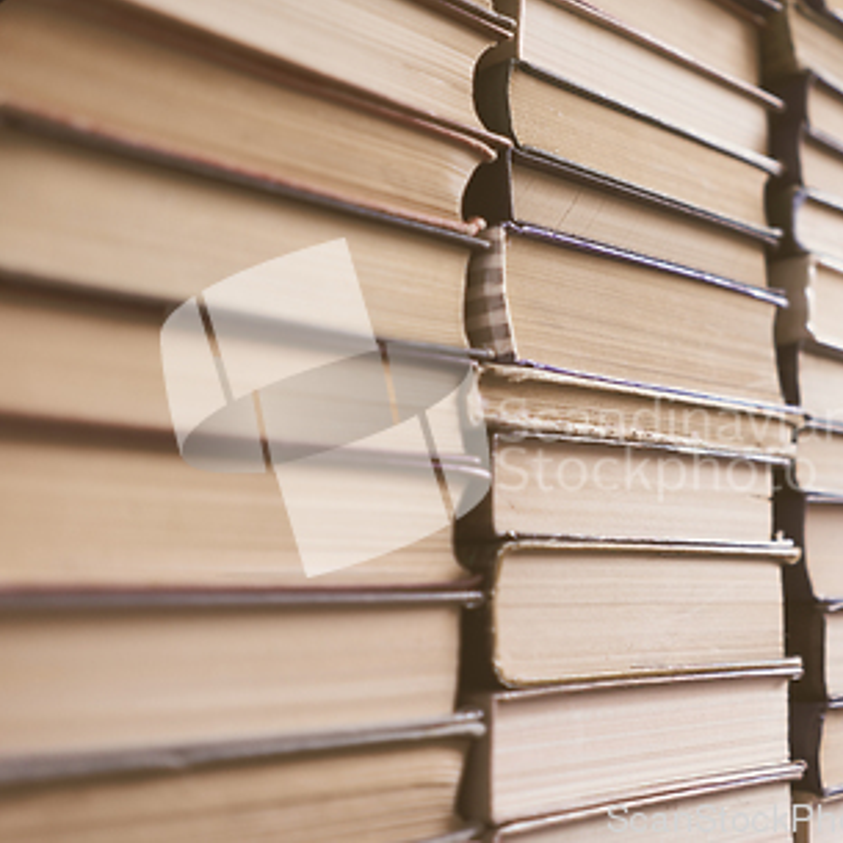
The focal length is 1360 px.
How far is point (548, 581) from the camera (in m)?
0.499
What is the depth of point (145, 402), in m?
0.407
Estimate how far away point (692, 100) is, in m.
0.589
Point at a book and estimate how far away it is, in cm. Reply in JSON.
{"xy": [623, 739], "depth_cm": 51.7}
